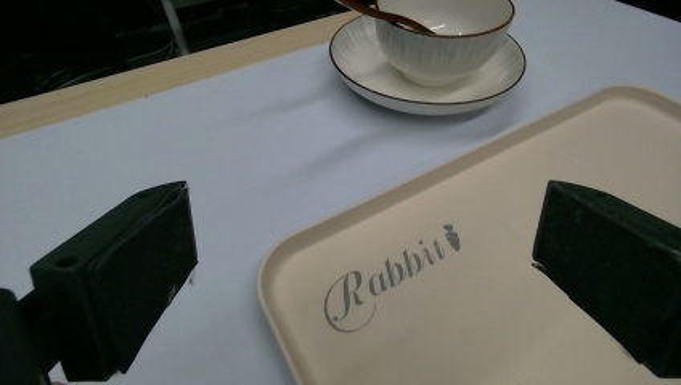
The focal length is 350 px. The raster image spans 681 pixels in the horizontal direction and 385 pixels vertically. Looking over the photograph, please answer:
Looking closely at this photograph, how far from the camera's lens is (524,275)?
20.8 centimetres

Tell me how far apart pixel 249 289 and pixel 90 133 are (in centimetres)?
21.3

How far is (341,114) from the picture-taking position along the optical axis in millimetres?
313

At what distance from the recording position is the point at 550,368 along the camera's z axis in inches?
6.88

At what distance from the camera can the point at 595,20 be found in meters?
0.437

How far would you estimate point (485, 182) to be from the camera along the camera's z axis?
0.256 meters

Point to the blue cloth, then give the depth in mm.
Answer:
(199, 161), 274 mm

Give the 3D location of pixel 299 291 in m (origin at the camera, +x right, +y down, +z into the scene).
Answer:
(-0.024, 0.057, 0.202)

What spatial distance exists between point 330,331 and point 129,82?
0.370 meters

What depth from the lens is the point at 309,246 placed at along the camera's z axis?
0.220 metres

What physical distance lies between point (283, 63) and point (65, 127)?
21.0 cm

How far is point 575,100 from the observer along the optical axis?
0.302m

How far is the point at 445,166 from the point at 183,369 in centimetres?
20.5

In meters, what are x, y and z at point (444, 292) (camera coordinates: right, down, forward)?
(0.060, 0.058, 0.201)

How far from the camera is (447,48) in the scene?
0.266m

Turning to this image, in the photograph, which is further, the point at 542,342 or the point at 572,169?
the point at 572,169

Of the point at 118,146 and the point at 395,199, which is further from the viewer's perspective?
the point at 118,146
